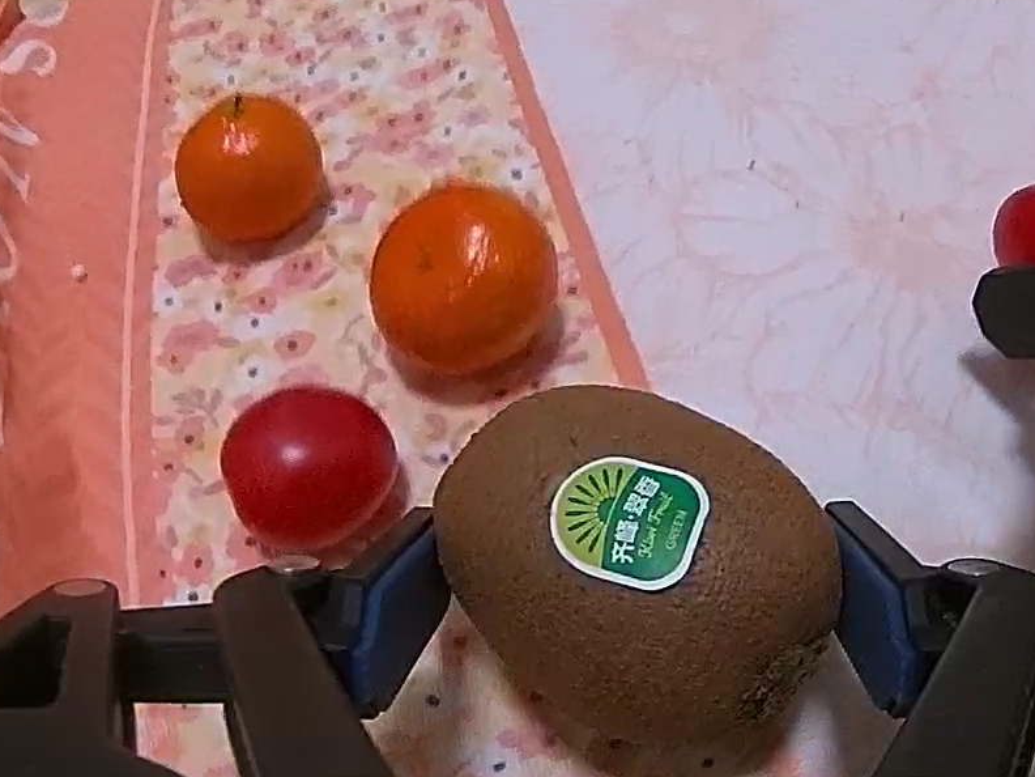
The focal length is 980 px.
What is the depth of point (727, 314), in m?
0.215
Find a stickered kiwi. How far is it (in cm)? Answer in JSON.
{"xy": [638, 560], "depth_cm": 12.1}
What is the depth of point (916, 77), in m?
0.266
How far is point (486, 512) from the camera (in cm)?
13.2
